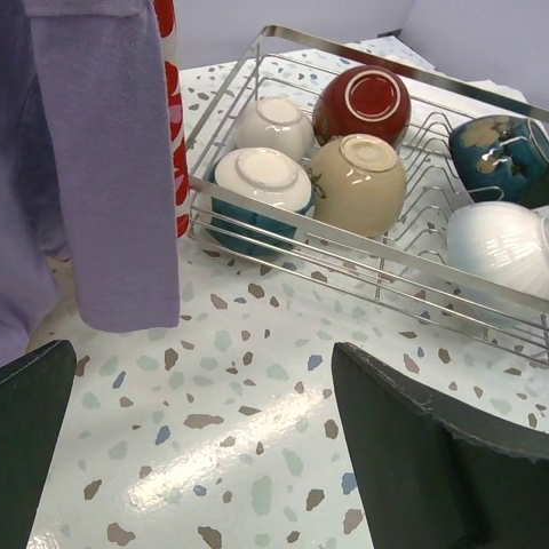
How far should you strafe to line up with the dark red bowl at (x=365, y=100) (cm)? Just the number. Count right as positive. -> 16.3
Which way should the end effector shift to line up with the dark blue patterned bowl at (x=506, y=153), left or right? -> right
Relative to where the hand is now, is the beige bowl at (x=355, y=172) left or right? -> right
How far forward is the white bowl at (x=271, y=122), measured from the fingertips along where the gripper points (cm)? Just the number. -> 38.9
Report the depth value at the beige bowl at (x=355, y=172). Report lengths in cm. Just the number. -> 44.1
